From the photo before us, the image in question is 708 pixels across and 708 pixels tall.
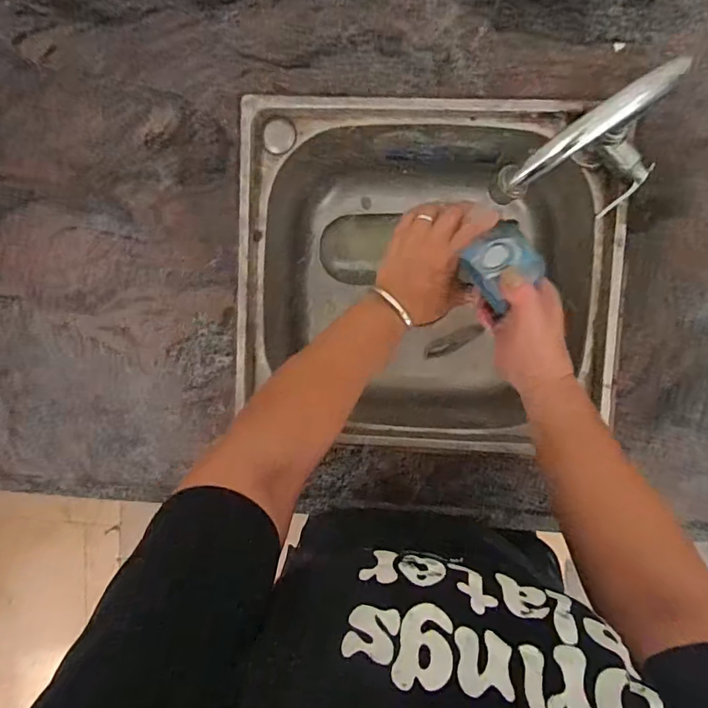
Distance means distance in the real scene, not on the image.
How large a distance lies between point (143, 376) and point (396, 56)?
451mm

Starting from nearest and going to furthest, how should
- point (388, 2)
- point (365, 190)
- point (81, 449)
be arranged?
point (388, 2) < point (81, 449) < point (365, 190)

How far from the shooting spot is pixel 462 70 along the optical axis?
20.69 inches

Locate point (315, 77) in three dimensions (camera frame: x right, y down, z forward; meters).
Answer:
(-0.040, -0.294, 0.534)

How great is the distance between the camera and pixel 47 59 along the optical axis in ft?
1.837

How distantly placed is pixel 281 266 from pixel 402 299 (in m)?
0.218

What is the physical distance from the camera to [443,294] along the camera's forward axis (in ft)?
1.581

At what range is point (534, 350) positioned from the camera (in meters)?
0.419

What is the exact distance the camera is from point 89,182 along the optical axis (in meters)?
0.562

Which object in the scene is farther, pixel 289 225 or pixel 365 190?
pixel 365 190

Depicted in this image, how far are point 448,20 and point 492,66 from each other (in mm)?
67

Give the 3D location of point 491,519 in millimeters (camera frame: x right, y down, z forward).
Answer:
(156, 188, 553)

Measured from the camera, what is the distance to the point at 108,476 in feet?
1.964

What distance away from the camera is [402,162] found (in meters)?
0.652

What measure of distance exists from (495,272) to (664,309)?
10.10 inches

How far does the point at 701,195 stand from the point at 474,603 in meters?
0.476

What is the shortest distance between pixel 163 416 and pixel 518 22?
0.572 metres

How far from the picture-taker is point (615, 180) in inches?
20.56

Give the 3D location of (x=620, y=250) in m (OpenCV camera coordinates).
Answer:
(0.286, -0.111, 0.526)

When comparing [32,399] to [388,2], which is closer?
[388,2]

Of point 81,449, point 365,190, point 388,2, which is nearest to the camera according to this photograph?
point 388,2

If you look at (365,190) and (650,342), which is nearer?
(650,342)

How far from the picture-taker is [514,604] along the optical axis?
30.0cm
